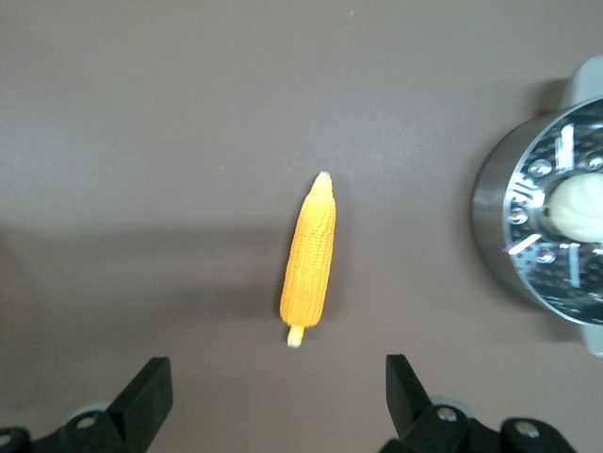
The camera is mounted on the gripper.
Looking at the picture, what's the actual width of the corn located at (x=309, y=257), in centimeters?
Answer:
4.8cm.
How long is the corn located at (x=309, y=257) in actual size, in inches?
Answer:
8.2in.
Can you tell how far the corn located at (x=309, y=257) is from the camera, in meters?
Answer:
0.404m.
